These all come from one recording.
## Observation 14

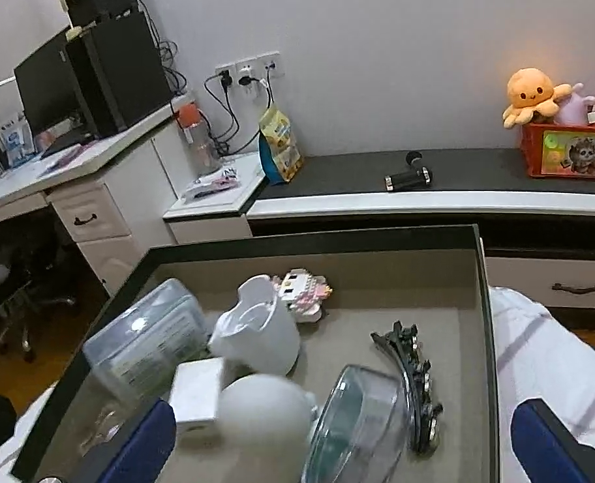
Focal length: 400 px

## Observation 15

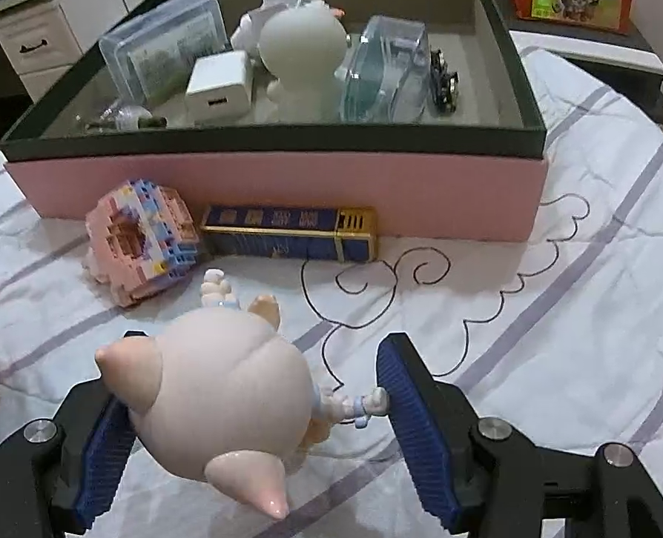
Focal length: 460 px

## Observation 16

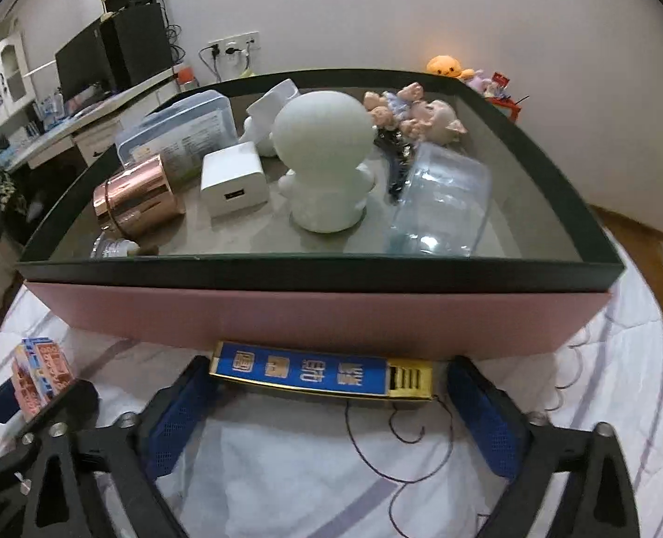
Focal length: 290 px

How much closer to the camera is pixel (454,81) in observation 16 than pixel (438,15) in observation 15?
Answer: 11.5cm
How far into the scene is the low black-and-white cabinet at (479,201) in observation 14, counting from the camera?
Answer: Around 92.2cm
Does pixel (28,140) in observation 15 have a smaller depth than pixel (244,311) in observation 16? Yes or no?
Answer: No
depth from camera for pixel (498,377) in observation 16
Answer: Around 10.0cm
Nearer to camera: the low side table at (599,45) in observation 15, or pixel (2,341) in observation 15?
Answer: Pixel (2,341) in observation 15
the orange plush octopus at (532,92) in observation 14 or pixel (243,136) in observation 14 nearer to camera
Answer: The orange plush octopus at (532,92) in observation 14
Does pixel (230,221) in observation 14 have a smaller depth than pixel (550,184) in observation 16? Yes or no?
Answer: No
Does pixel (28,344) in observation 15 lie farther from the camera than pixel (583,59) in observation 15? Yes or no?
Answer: No
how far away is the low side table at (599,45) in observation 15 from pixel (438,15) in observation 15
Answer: Around 87.2cm
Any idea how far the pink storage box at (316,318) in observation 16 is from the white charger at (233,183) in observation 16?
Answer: Around 11.1cm
